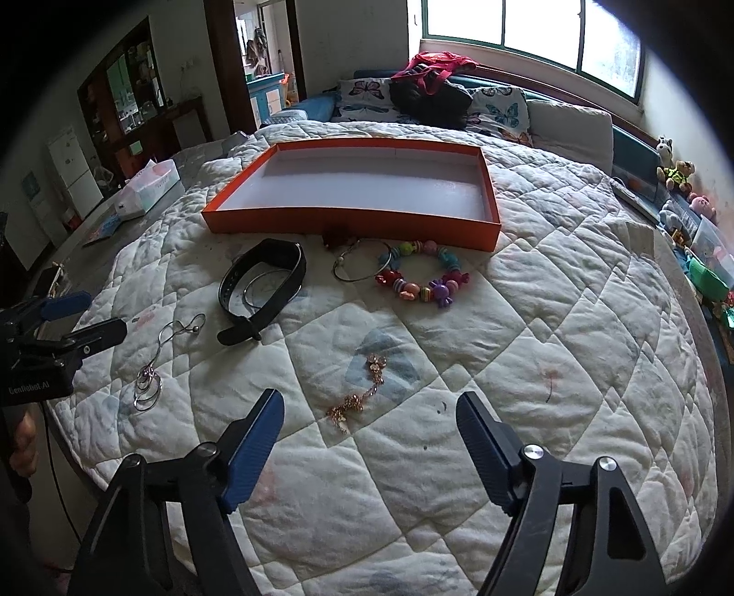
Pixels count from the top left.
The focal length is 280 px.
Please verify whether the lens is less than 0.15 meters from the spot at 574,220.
No

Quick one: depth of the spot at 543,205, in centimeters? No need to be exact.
Roughly 23 centimeters.

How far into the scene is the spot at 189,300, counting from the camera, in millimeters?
Approximately 182 millimeters.

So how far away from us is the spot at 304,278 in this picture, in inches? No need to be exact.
The depth is 7 inches.

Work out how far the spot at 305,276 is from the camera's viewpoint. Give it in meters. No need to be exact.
I'd estimate 0.19 meters.

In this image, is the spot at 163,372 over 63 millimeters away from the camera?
Yes

